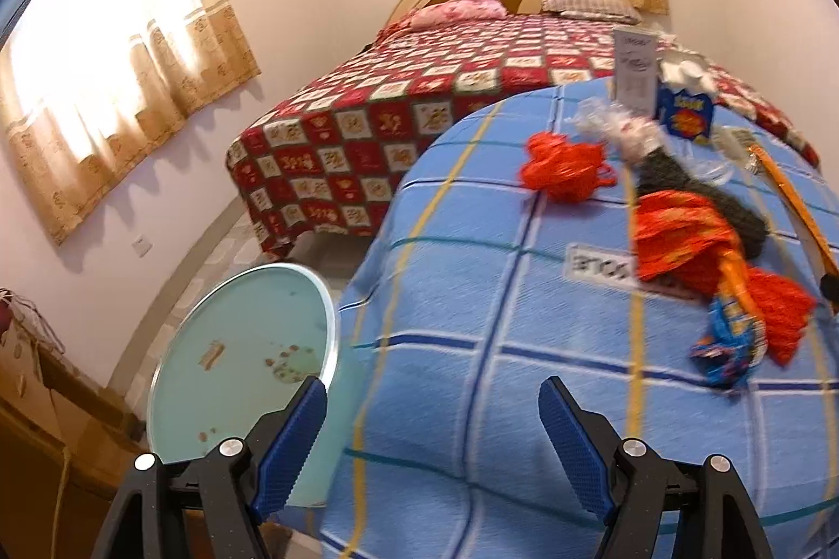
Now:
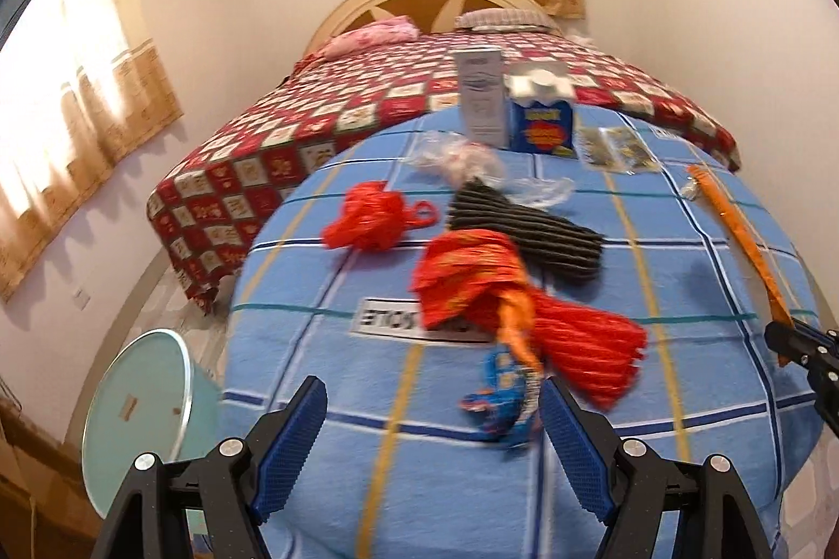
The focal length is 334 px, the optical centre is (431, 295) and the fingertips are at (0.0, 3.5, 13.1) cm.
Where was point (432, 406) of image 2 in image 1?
[664, 354]
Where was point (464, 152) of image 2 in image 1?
[637, 123]
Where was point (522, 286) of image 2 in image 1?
[734, 248]
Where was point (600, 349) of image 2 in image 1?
[786, 311]
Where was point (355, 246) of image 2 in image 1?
[542, 193]
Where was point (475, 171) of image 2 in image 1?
[651, 142]
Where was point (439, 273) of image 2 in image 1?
[661, 227]
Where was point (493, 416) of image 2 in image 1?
[732, 358]
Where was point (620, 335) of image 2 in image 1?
[799, 301]
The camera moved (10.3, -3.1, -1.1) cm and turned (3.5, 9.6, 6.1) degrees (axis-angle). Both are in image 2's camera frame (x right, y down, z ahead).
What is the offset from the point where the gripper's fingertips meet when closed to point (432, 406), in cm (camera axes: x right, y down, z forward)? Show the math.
In image 1: (664, 354)
Lens distortion: too large to triangulate
Depth ≈ 17.3 cm
Right of the camera ≈ 0.1 cm
Down from the camera ≈ 6.0 cm
From the fingertips = (right, down, depth) - fingertips = (0.1, 6.0, 17.3) - (0.0, 3.5, 13.1) = (0.1, 2.5, 4.2) cm
Between the fingers? no
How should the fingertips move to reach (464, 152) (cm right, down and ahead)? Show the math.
In image 1: (637, 123)
Lens distortion: too large to triangulate
Depth ≈ 28.4 cm
Right of the camera ≈ 3.0 cm
Down from the camera ≈ -13.0 cm
From the fingertips = (right, down, depth) - fingertips = (3.0, -13.0, 28.4) - (0.0, 3.5, 13.1) = (3.0, -16.5, 15.3) cm
Between the fingers? no
